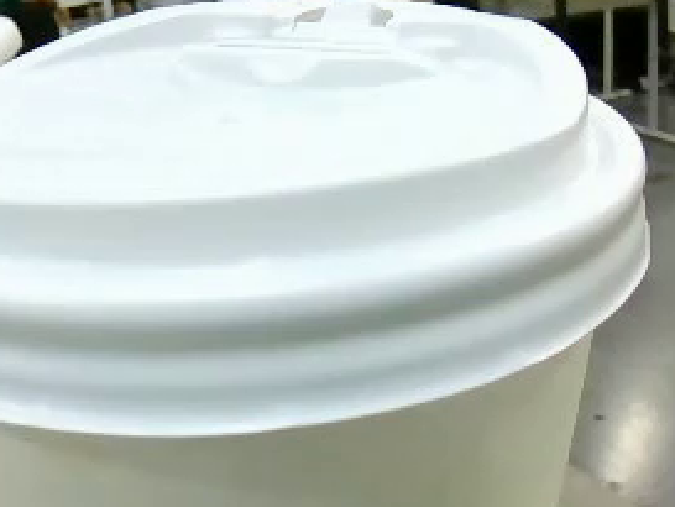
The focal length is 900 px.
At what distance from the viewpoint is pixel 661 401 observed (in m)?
2.416

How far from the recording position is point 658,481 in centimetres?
209.8

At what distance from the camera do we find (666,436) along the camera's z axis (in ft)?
7.432

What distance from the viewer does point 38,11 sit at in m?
4.187

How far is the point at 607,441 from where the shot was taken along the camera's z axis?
227.4 cm
